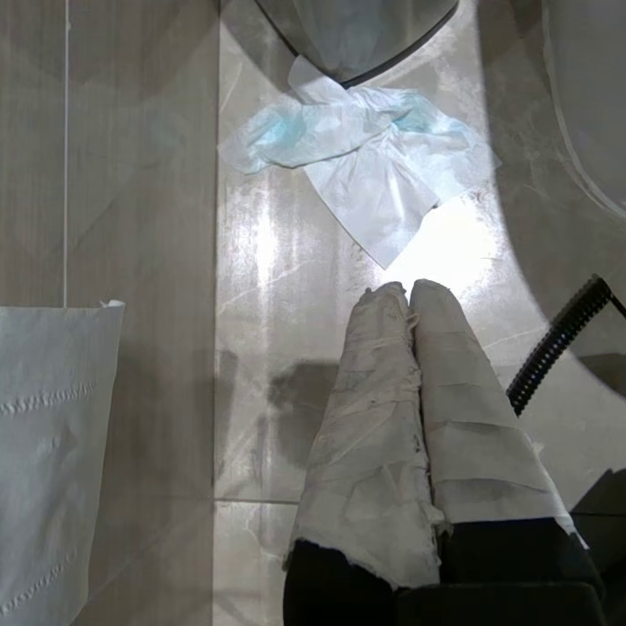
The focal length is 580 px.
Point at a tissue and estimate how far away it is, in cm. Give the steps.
Location: (388, 155)
Edges: (327, 204), (404, 89)
Apparent size = sqrt((404 - 327)**2 + (204 - 89)**2) = 138 px
Real size ~ 14.0 cm
Depth = focal length * real size / apparent size = 580 * 14.0 / 138 = 58.8 cm
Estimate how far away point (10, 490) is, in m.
0.135
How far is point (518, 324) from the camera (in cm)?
59.7
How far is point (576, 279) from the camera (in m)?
0.593
